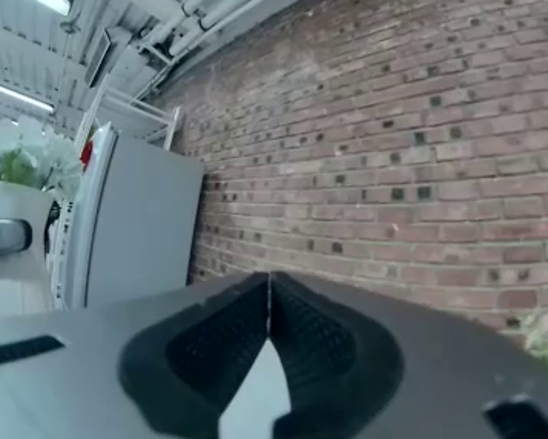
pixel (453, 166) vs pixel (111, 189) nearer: pixel (453, 166)
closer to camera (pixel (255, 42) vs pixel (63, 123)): pixel (255, 42)
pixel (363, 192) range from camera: 74.8 cm
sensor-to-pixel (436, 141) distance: 59.7 cm
